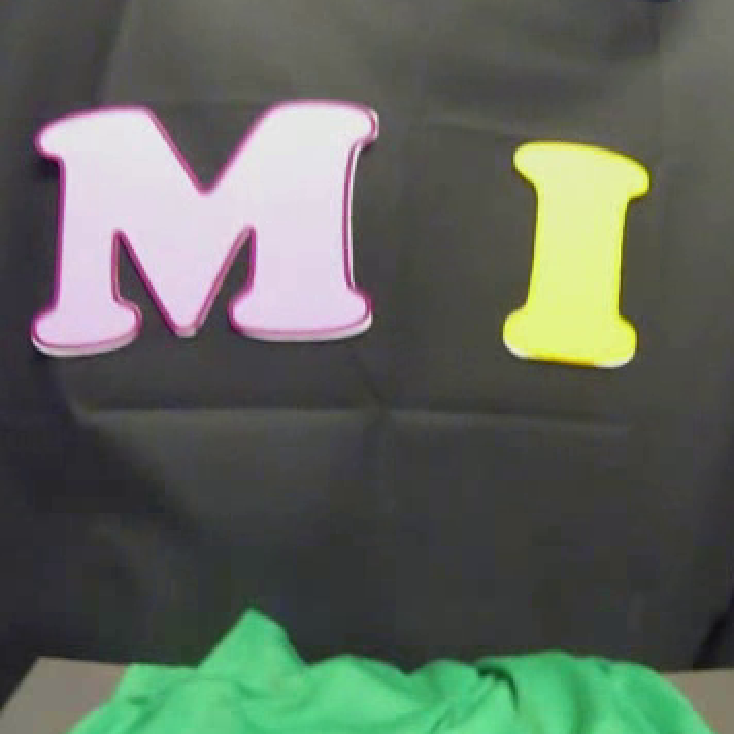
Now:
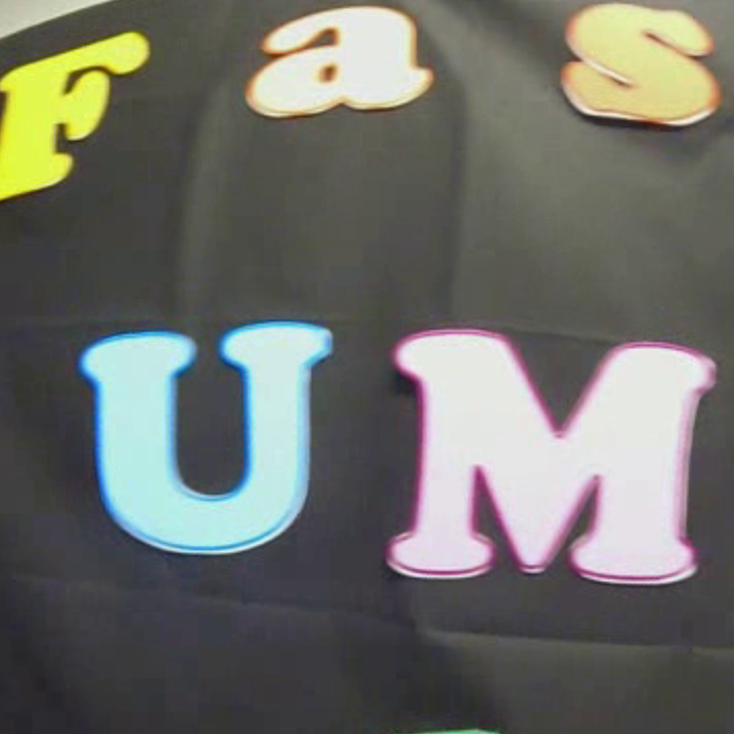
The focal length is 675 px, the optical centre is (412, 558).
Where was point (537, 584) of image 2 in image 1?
[194, 349]
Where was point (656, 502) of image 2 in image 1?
[322, 251]
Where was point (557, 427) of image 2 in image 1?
[204, 184]
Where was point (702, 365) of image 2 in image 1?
[367, 119]
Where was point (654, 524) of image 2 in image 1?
[321, 274]
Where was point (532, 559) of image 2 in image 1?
[185, 321]
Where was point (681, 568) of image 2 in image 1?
[357, 319]
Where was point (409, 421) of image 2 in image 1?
[50, 200]
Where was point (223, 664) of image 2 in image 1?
out of view
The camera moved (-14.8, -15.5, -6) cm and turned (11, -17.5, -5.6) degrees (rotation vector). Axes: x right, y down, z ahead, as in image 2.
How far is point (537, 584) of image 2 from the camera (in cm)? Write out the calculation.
In image 1: (194, 349)
Lens distortion: too large to triangulate
Depth by eye ≈ 77.3 cm
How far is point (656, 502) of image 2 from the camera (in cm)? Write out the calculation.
In image 1: (322, 251)
Lens distortion: too large to triangulate
Depth by eye ≈ 72.8 cm
